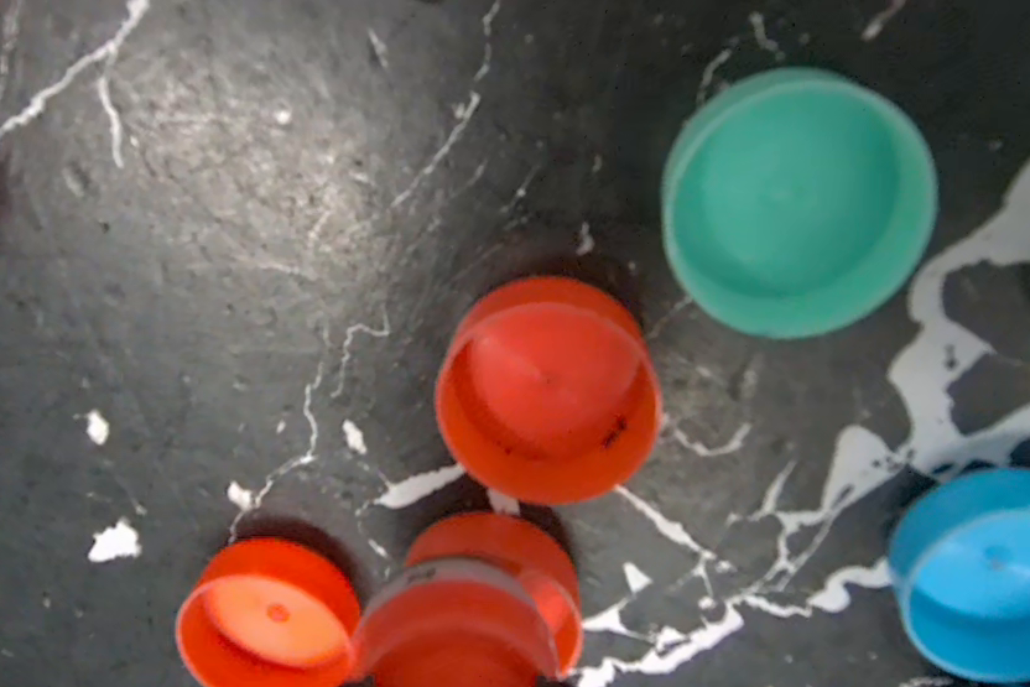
Q1. To place the blue cap at (1018, 583) at the horizontal centre of the image, should we move it left or right?
A1. left

Q2. is the red cap at (547, 386) too wide for a gripper opening of 5 cm? Write 1 for yes and 0 for no.
A2. 0

Q3. Given that the blue cap at (1018, 583) won't move, must the red cap at (547, 386) go left or right to reach it?
A3. right

Q4. Looking at the frame, which way is the blue cap at (1018, 583) from the red cap at (547, 386), up or down?
A4. down

